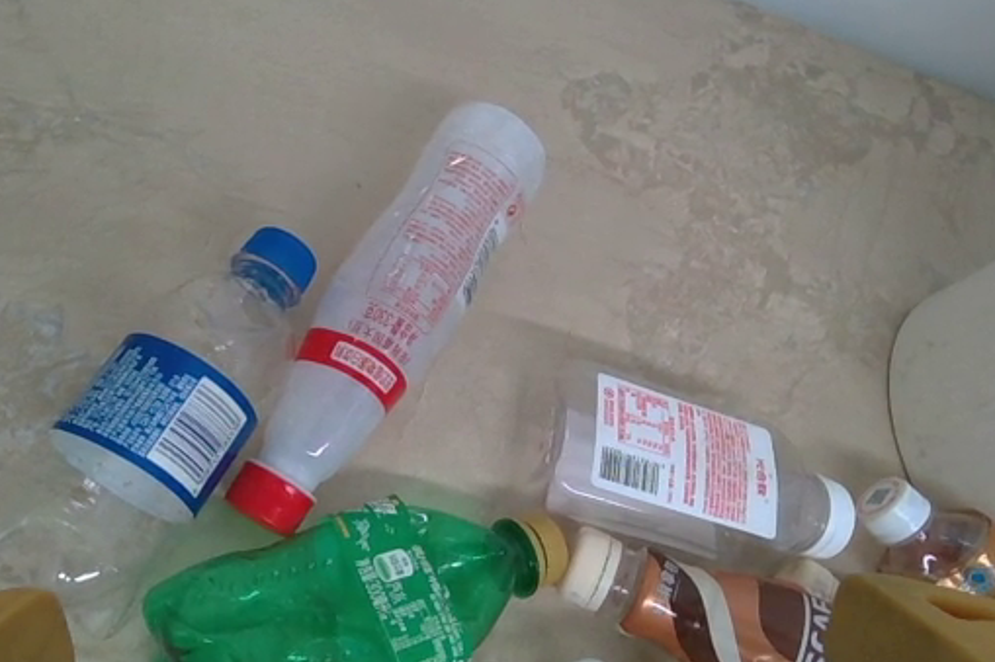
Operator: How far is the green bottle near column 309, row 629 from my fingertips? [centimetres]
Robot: Approx. 17.3 centimetres
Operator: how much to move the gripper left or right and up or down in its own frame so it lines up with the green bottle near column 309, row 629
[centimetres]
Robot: 4.2 centimetres to the left; 12.4 centimetres down
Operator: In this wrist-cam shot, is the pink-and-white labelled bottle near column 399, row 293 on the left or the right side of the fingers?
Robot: Left
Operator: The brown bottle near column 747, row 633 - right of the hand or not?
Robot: Yes
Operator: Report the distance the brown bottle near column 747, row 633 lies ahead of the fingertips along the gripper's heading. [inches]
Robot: Approx. 5.7 inches
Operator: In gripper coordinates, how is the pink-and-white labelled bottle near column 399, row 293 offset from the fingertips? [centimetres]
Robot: 1.6 centimetres to the left; 4.3 centimetres down; 20.5 centimetres forward
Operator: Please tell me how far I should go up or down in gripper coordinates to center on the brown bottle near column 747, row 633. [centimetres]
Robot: 15.9 centimetres down
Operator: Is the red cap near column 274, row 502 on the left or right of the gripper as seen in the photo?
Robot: Left
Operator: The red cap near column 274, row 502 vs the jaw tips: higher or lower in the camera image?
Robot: Higher
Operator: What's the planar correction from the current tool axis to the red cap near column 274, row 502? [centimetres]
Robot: 6.0 centimetres to the left; 10.4 centimetres down
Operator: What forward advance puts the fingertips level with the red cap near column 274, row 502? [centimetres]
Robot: Approx. 15.3 centimetres
